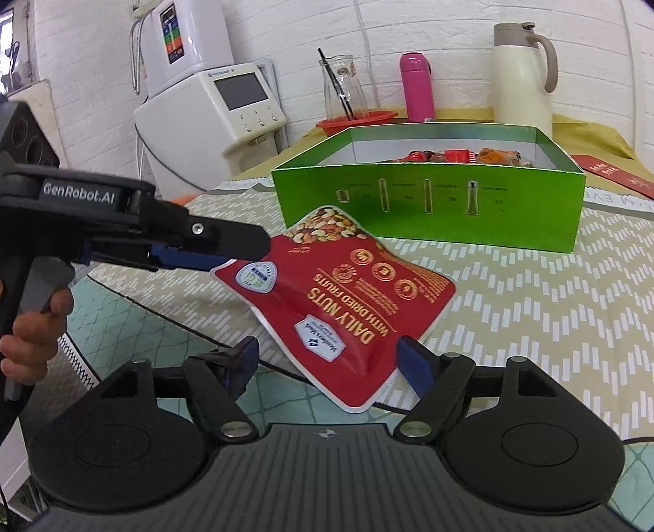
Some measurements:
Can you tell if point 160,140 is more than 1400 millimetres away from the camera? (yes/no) No
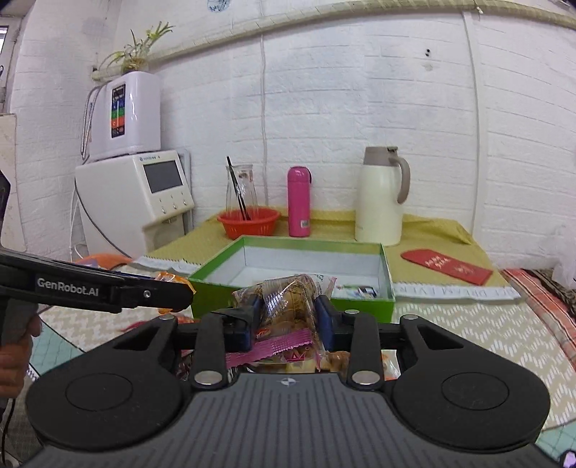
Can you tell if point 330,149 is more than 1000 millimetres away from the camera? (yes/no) No
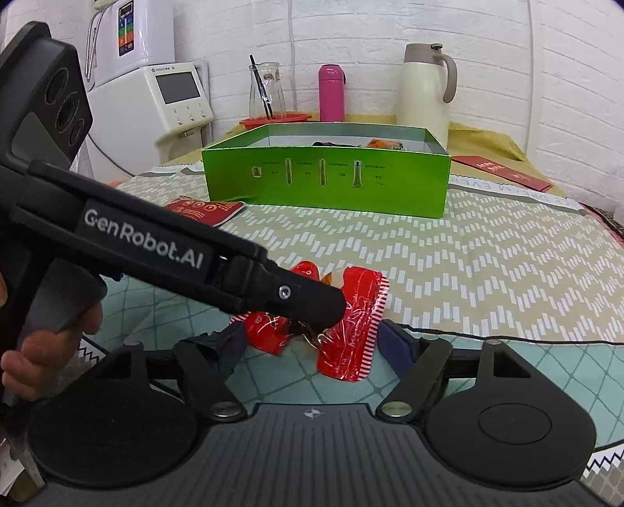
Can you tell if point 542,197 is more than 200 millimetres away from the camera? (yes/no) Yes
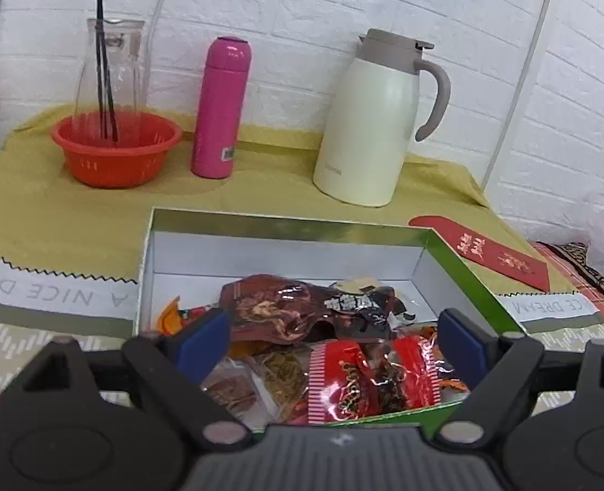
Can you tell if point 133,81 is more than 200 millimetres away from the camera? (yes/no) Yes
